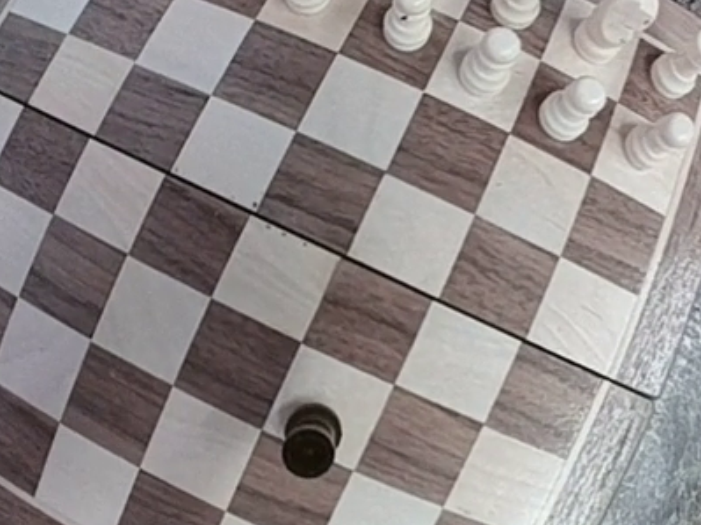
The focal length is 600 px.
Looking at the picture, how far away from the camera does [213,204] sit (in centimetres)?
18.3

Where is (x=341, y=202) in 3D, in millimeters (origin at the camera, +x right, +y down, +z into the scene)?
(-3, -18, 184)

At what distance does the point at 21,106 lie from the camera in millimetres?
185

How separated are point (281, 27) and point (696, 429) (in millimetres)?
215

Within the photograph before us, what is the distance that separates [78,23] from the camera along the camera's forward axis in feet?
0.61

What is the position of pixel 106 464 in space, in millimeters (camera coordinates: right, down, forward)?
(-79, 64, 177)

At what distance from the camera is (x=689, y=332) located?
208 mm

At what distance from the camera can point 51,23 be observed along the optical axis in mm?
187

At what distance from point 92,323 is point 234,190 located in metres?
0.06

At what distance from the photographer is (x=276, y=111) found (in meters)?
0.19

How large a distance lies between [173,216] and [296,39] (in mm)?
69

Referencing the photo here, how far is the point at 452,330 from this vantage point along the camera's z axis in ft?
0.59

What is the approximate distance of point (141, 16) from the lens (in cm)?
18.8

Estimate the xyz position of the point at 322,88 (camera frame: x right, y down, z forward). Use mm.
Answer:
(-9, -55, 187)

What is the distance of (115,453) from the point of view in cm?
17.7

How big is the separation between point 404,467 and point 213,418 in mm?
61

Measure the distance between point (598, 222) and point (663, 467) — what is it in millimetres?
104

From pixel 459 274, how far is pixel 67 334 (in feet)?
0.41
